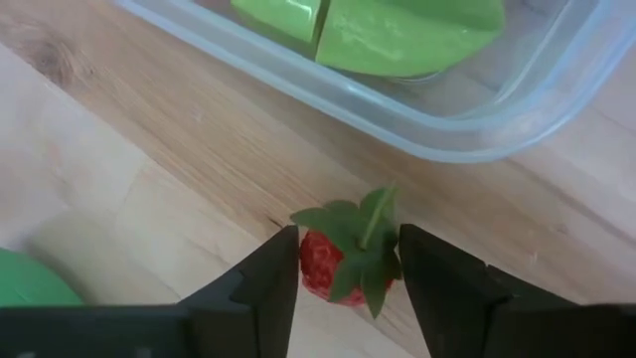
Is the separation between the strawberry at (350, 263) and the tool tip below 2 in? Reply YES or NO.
YES
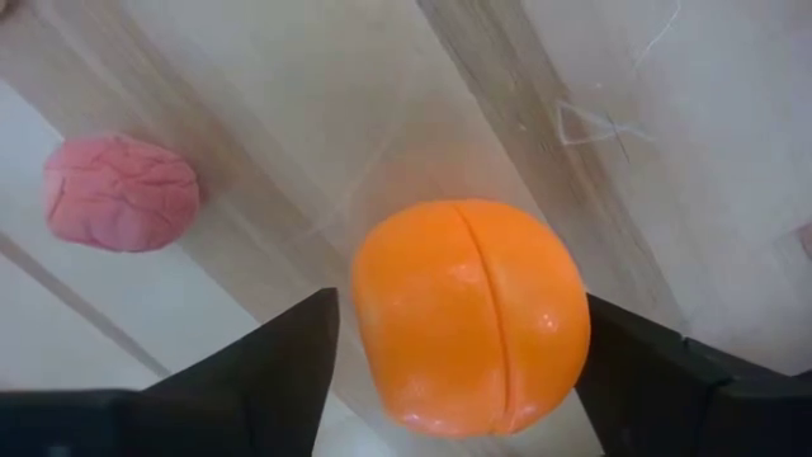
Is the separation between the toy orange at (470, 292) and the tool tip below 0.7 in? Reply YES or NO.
NO
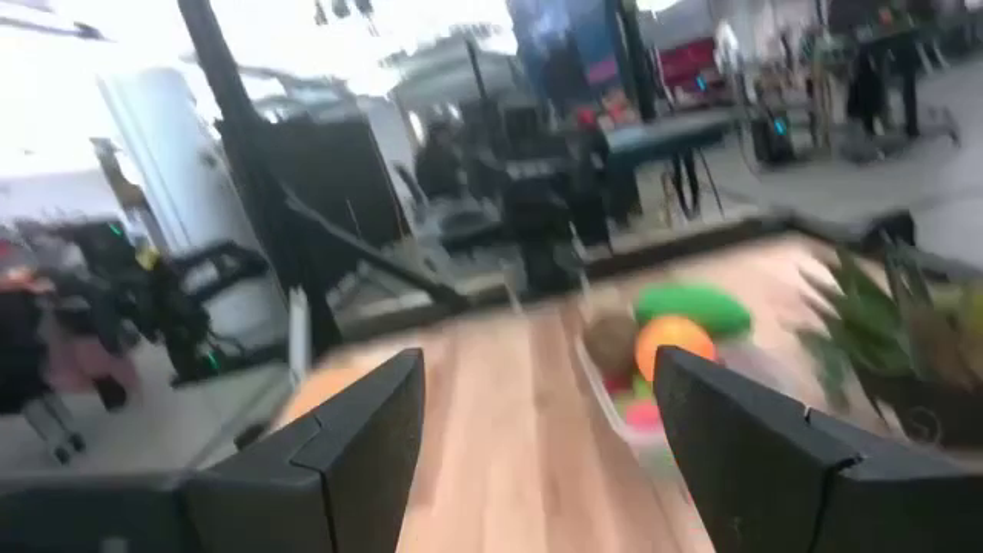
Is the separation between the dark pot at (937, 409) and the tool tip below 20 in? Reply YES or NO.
YES
